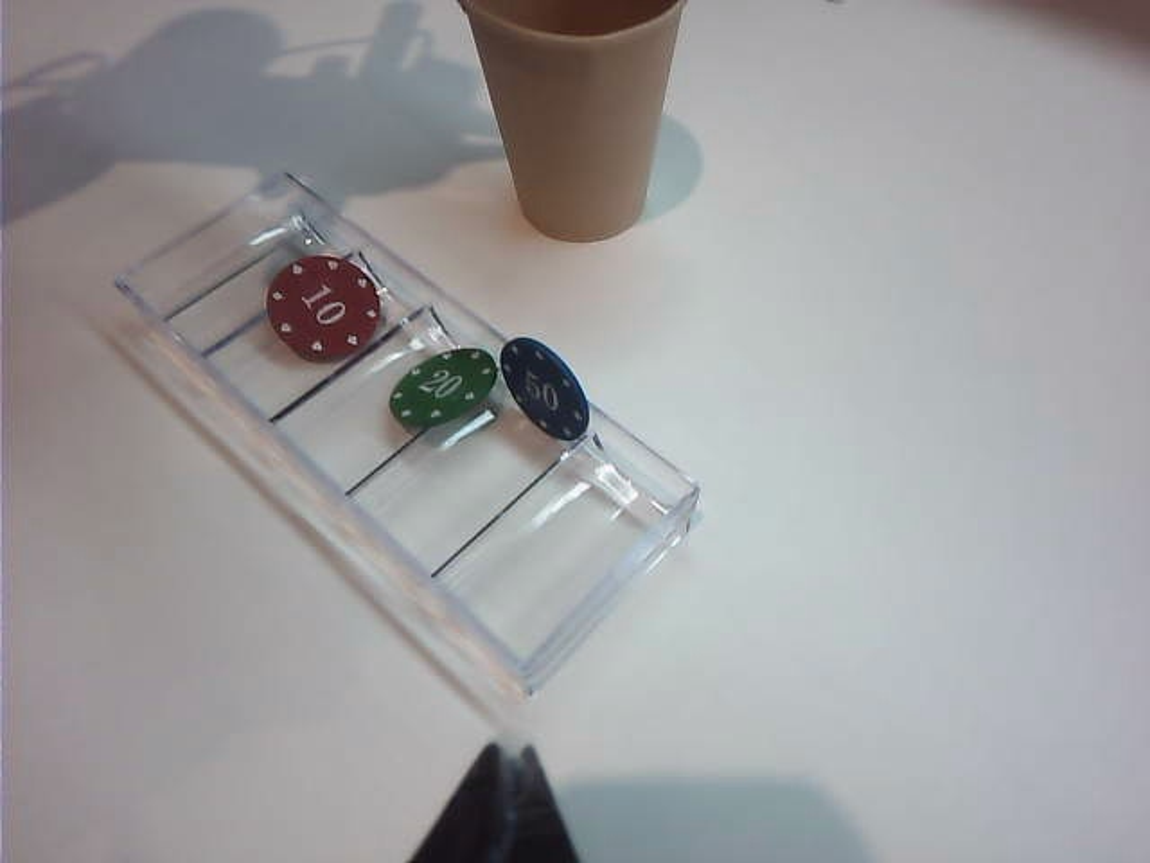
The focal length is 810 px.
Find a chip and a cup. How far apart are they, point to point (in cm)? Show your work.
Chip: pixel (545, 387), depth ≈ 26.0 cm
Cup: pixel (577, 71), depth ≈ 25.7 cm
Gap across the image ≈ 10.0 cm
Depth gap = 26.0 − 25.7 = 0.3 cm
Distance = √(gap across the image² + depth gap²) = √(10.0² + 0.3²) = 10.0 cm
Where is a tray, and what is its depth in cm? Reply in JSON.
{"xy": [496, 534], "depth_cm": 26.1}
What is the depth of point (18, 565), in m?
0.26
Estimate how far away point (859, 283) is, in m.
0.31
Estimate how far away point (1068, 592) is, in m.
0.25
